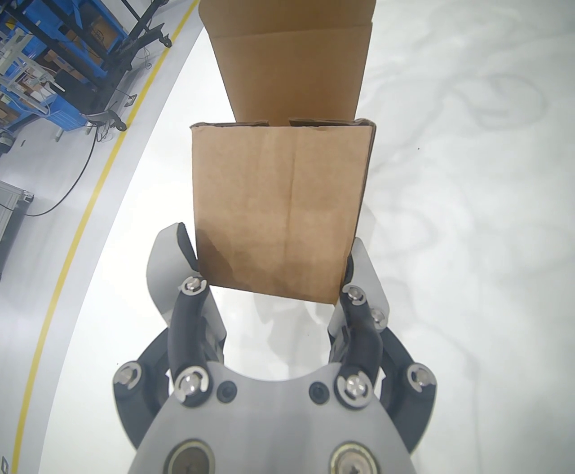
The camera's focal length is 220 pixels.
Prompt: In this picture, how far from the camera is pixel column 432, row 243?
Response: The depth is 16.9 centimeters.

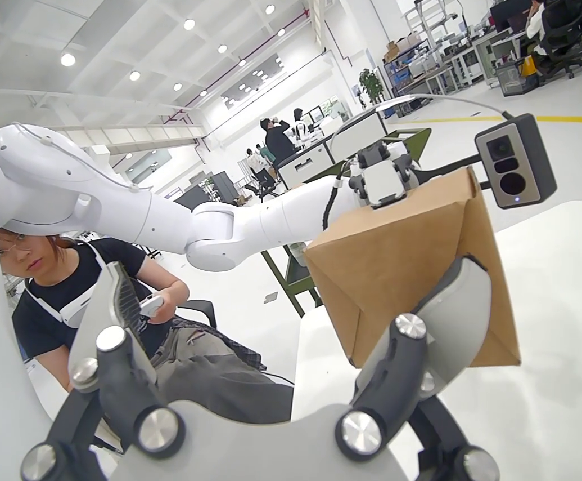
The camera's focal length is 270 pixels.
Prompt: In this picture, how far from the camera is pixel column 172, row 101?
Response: The depth is 601.7 centimeters.

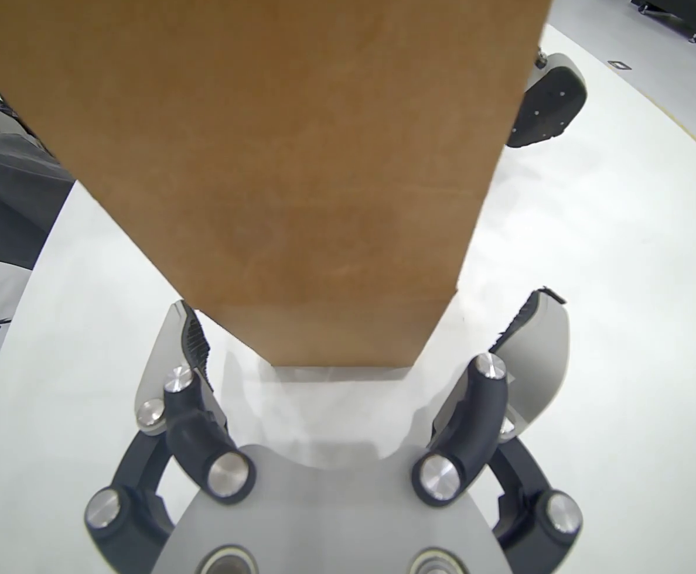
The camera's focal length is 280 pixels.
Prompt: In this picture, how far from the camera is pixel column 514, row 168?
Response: The depth is 22.7 centimeters.

